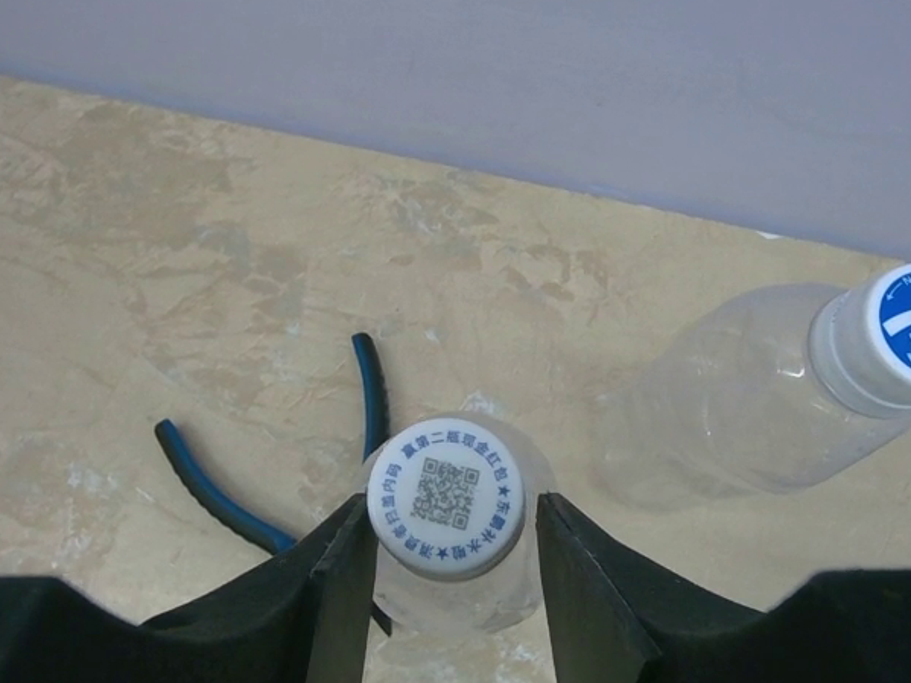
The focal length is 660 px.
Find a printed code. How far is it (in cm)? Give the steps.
Location: (444, 490)
Edges: (438, 523), (452, 464)
Apparent size = √((452 − 438)² + (523 − 464)²) = 61 px
Physical size ≈ 1.1 cm
Depth = focal length × physical size ÷ apparent size = 660 × 1.1 ÷ 61 = 11.9 cm
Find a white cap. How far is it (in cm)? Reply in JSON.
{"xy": [905, 335], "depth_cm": 13.8}
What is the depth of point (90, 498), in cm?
33.3
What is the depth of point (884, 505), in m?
0.330
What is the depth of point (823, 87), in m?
0.291
